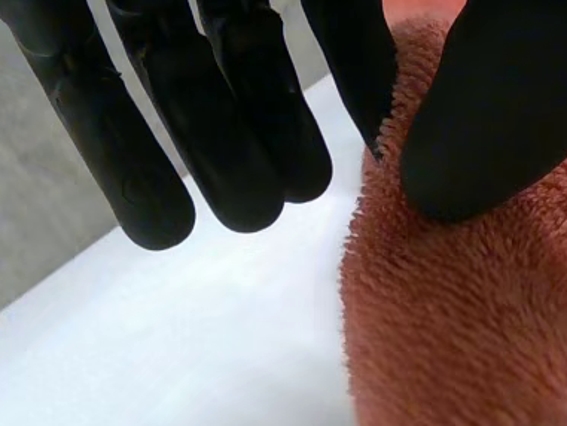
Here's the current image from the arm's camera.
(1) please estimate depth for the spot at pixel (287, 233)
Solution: 41.9 centimetres
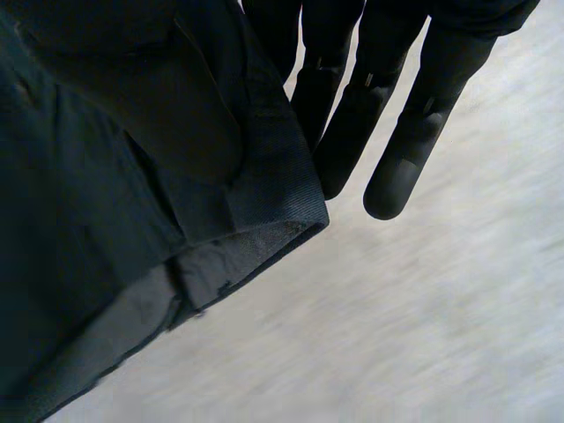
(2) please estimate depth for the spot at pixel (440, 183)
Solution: 58.3 centimetres
